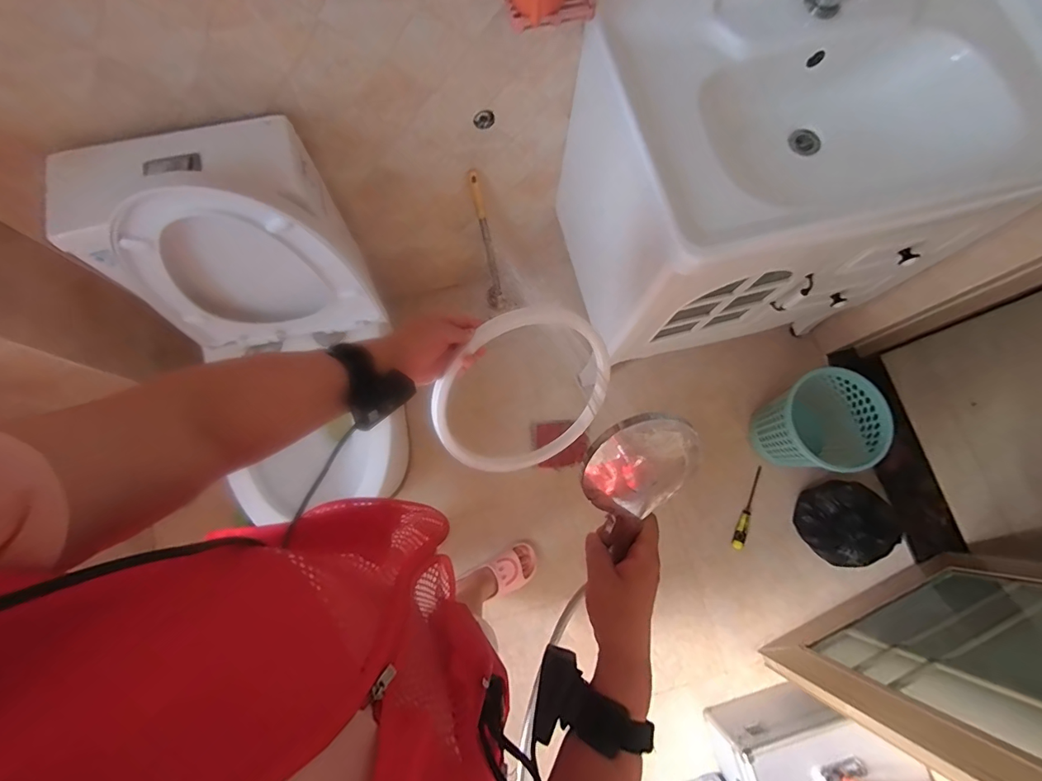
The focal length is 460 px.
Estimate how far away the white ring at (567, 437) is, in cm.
67.0
